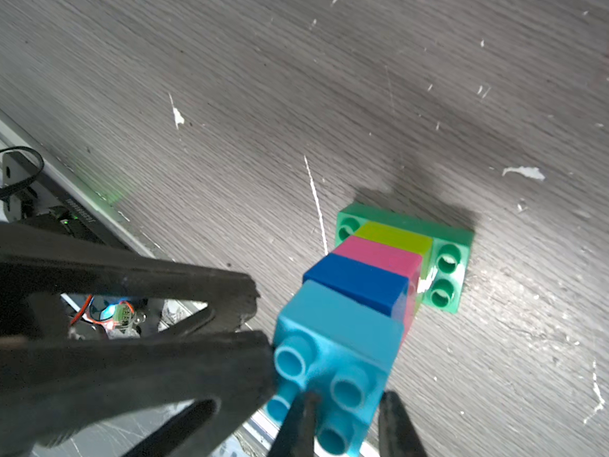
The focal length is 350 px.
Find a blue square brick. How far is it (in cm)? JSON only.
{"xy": [377, 287], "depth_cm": 11.4}
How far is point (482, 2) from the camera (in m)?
0.141
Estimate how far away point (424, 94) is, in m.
0.159
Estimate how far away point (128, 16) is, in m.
0.224
